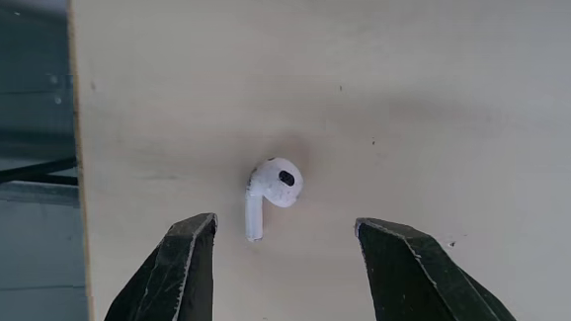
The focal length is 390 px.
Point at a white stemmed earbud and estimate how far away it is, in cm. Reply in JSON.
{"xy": [277, 178], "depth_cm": 12.1}
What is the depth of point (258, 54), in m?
0.112
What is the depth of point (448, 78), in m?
0.115
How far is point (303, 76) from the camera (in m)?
0.114
